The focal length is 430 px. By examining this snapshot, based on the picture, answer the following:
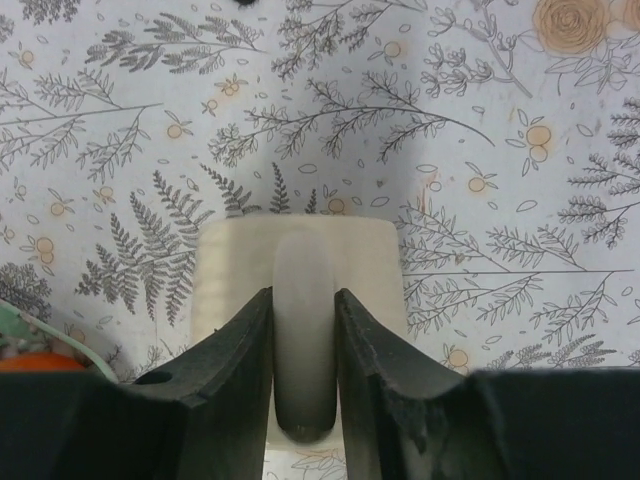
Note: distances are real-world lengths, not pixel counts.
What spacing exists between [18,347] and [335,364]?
23.0cm

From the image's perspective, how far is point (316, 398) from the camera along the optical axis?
126mm

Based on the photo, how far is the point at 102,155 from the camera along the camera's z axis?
0.846 feet

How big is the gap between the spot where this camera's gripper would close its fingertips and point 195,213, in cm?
13.0

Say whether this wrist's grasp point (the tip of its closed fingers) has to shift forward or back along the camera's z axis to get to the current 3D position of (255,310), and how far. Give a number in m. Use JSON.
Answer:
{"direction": "back", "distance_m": 0.031}

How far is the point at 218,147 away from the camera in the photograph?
0.830 ft

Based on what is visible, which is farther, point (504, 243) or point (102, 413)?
point (504, 243)

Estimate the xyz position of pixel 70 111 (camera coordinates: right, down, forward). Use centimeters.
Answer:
(-15.3, -7.9, 25.9)

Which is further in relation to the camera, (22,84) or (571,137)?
(22,84)

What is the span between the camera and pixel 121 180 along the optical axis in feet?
0.84

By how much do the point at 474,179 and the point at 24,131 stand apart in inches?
10.72

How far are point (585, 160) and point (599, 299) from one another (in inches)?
2.99

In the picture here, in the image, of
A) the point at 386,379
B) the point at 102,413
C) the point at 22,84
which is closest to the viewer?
the point at 102,413

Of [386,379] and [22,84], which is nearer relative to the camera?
[386,379]

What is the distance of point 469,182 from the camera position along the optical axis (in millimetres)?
243

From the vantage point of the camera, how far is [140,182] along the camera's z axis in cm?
25.6

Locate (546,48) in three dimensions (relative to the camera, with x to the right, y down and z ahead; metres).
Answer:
(0.124, -0.105, 0.240)

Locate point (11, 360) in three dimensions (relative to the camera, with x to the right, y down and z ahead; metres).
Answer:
(-0.171, 0.067, 0.231)

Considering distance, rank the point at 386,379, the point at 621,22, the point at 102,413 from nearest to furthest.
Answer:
the point at 102,413 < the point at 386,379 < the point at 621,22

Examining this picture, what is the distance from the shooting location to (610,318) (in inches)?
9.33

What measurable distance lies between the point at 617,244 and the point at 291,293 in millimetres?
200

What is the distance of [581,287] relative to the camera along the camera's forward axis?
238mm

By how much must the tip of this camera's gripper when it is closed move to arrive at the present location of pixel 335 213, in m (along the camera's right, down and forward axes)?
(0.014, -0.035, 0.099)

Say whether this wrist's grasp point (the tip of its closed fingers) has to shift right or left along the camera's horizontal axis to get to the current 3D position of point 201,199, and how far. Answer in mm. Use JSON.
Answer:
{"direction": "left", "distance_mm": 64}

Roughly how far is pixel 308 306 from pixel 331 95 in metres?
0.16

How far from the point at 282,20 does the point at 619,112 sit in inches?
7.60

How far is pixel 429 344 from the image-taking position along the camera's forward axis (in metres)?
0.24
